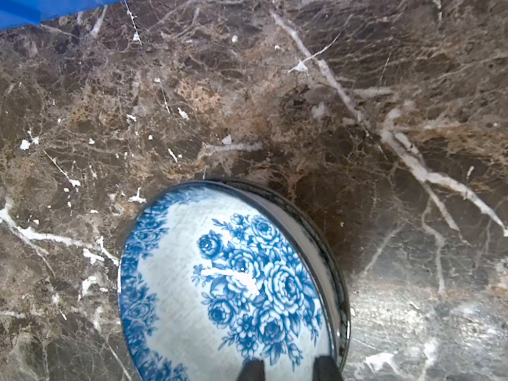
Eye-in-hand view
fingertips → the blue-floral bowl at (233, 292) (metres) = 0.09
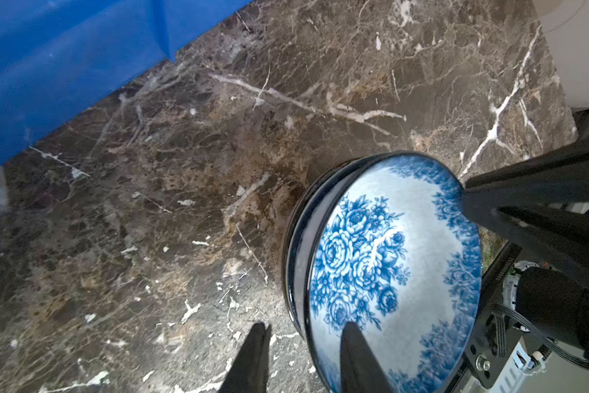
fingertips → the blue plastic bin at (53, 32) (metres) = 0.12
